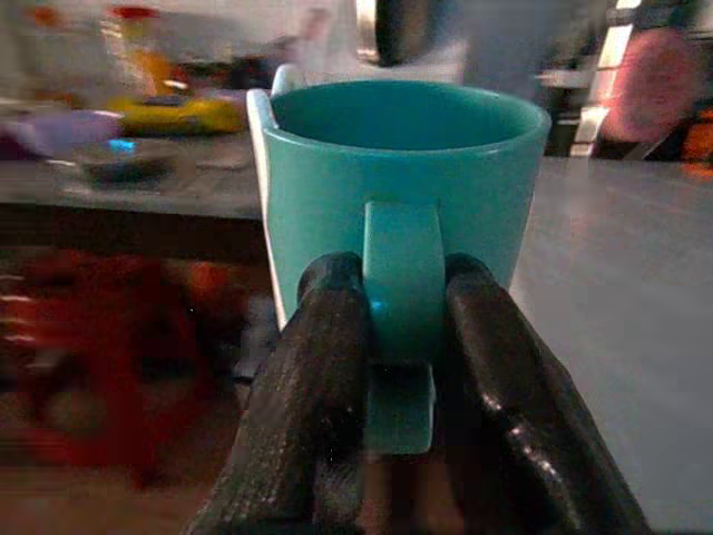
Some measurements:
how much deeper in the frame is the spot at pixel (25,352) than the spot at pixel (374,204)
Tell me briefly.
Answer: The spot at pixel (25,352) is farther by 34.3 inches.
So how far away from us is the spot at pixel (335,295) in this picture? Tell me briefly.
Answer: 2.9 inches from the camera.
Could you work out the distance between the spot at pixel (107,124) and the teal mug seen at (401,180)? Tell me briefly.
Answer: I'd say 30.9 inches.
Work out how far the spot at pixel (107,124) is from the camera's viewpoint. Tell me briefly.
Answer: I'd estimate 28.7 inches.
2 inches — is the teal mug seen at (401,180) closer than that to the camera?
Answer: no
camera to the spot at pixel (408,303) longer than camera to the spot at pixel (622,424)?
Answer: no
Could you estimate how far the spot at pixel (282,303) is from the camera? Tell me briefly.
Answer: Looks like 5.4 inches.
